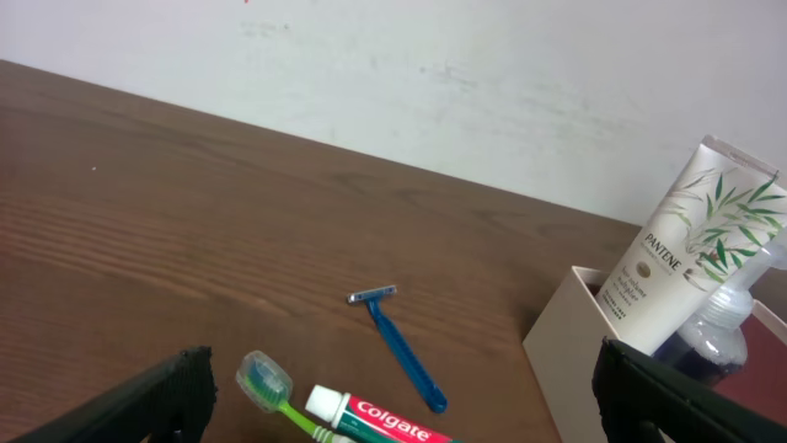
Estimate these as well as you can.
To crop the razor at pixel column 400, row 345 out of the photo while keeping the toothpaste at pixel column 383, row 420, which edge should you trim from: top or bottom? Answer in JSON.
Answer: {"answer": "top"}
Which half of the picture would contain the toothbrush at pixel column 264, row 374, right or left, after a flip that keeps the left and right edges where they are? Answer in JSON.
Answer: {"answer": "left"}
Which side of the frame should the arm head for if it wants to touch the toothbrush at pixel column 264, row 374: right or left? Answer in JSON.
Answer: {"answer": "left"}
